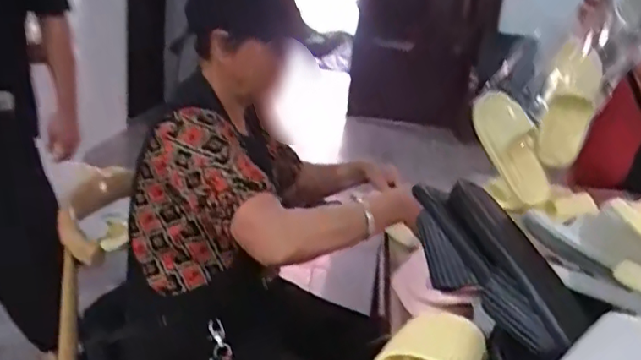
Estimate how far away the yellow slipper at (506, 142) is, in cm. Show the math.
Edge pixels: (487, 91), (542, 203)
Actual size parallel to the image plane ≈ 27.2 cm
Apparent size = √((542 - 487)² + (203 - 91)²) = 125 px
Focal length ≈ 610 px
Depth = focal length · actual size / apparent size = 610 · 27.2 / 125 = 132.7 cm
